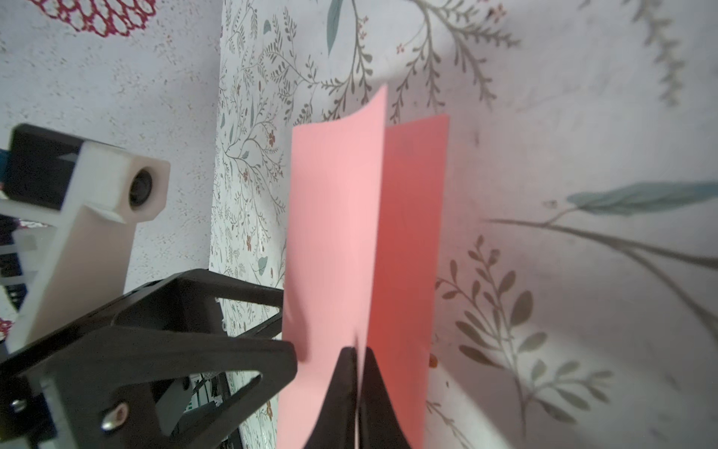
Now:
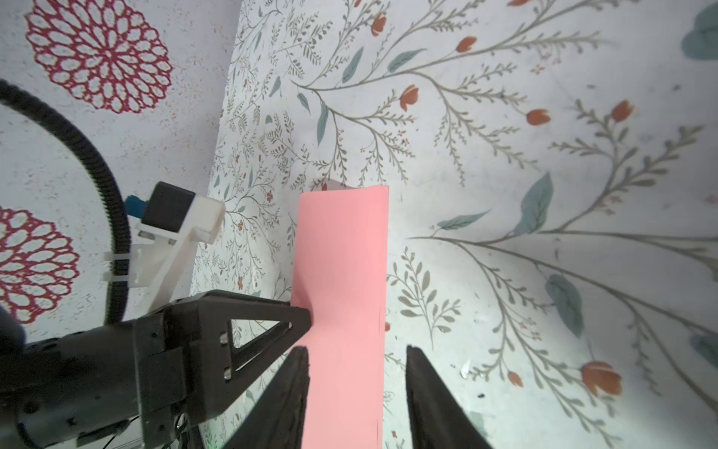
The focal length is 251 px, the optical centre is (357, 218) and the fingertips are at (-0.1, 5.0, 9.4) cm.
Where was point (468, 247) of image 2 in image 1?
[656, 262]
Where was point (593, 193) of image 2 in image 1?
out of view
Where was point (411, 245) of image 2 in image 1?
[493, 235]
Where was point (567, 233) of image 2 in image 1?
out of view
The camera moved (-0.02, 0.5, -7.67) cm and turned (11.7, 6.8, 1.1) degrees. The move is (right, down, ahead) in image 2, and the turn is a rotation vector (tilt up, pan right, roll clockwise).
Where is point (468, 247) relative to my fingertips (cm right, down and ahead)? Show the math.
Match in image 1: (656, 262)
Lens distortion: small
Without the rotation = (656, 262) rotated by (-11.7, -6.8, -1.1) degrees = (606, 303)
Parallax in x = 606 - 468 = 138 px
Pixels from centre = 606 - 357 = 249 px
Depth = (focal length * move right - pixels from centre * move ahead) / parallax = (251 * (-0.02) - 249 * (-7.67)) / 138 = (-5.02 - (-1909.83)) / 138 = 1904.81 / 138 = 13.8 cm
Right of the camera = (x - centre x) * depth / focal length = (468 - 357) * 13.8 / 251 = 6.1 cm
Down from the camera = (y - centre y) * depth / focal length = (247 - 218) * 13.8 / 251 = 1.6 cm
From the fingertips = (right, down, depth) - fingertips = (6.1, 1.6, 13.8) - (-0.1, 5.0, 9.4) = (6.2, -3.4, 4.4) cm
Between the fingers? no
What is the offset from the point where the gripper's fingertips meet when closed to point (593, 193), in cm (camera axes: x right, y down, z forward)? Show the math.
Match in image 1: out of view, so can't triangulate
Estimated depth ≈ 10.2 cm
Right of the camera = (x - centre x) * depth / focal length = (593 - 357) * 10.2 / 251 = 9.6 cm
Down from the camera = (y - centre y) * depth / focal length = (193 - 218) * 10.2 / 251 = -1.0 cm
From the fingertips = (right, down, depth) - fingertips = (9.6, -1.0, 10.2) - (-0.1, 5.0, 9.4) = (9.7, -6.0, 0.8) cm
Between the fingers? no
